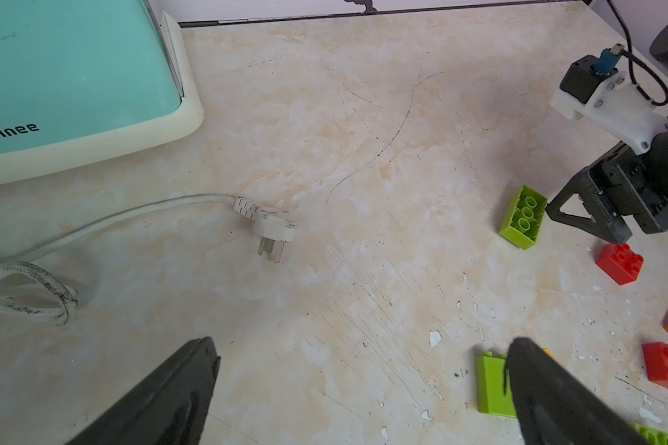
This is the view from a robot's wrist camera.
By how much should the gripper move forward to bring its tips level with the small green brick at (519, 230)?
About 21 centimetres.

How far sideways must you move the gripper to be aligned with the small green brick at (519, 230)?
Right 17 centimetres.

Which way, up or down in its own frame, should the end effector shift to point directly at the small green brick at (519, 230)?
Down.

